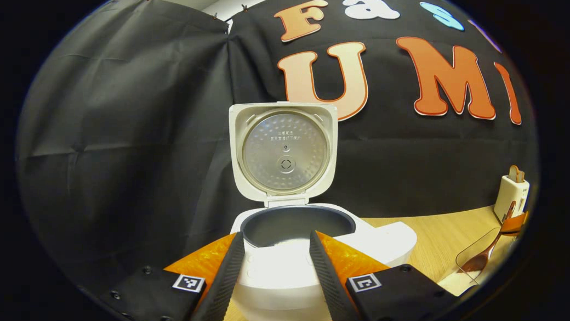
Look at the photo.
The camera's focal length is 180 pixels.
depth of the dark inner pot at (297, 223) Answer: From where the picture was taken, the dark inner pot at (297, 223) is about 401 mm away.
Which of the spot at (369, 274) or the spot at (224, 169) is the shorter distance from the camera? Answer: When the spot at (369, 274) and the spot at (224, 169) are compared by distance to the camera, the closer is the spot at (369, 274).
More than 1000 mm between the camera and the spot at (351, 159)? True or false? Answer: False
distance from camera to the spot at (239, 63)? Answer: Measured from the camera, the spot at (239, 63) is 795 mm away.
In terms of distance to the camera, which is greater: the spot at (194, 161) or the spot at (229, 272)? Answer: For the spot at (194, 161) versus the spot at (229, 272), the deeper object is the spot at (194, 161).
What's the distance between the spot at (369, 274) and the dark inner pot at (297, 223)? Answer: The distance of the spot at (369, 274) from the dark inner pot at (297, 223) is about 352 mm.
